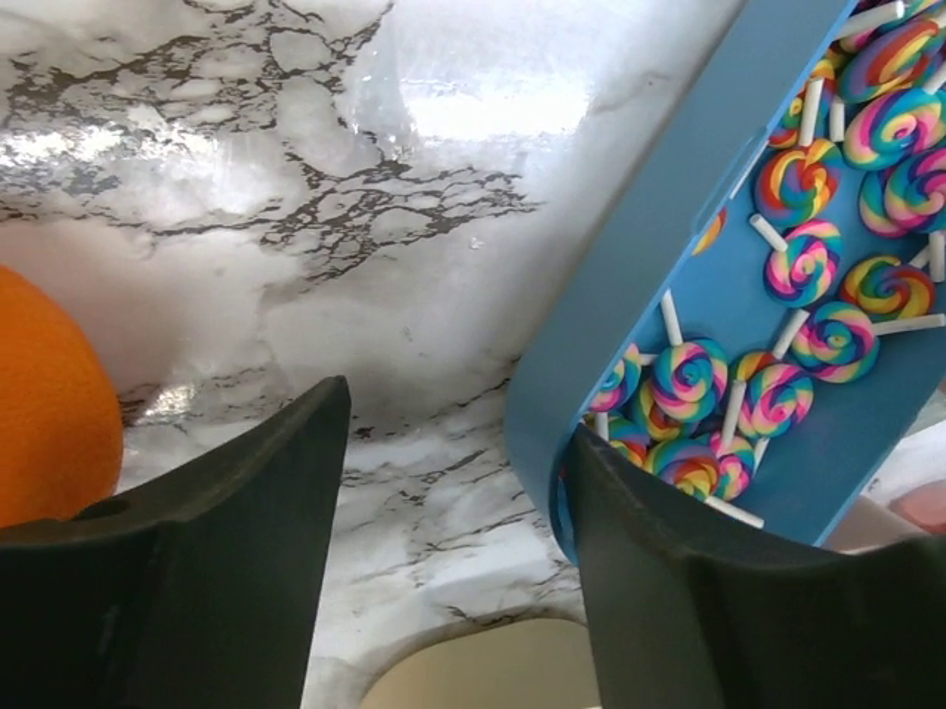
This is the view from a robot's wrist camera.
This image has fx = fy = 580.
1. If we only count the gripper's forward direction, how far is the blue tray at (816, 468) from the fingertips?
0.3 inches
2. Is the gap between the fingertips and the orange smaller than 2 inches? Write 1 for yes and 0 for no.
0
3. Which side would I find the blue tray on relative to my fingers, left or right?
right
